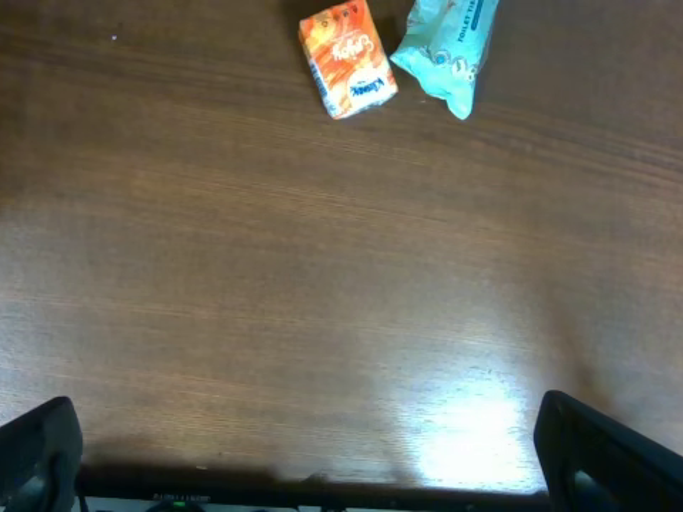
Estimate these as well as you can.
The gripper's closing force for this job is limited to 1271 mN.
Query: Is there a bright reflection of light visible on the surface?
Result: Yes, there is.
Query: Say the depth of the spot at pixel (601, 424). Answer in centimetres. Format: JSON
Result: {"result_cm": 8.1}
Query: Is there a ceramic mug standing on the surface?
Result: No, there is no ceramic mug on the surface.
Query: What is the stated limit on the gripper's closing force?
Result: 1271 mN
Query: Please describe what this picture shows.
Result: The picture shows a brown wood-grain surface viewed from above, with two small packages near the top edge and dark gripper fingers at the lower corners.
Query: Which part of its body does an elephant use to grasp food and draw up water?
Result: An elephant uses its trunk to grasp food and draw up water.
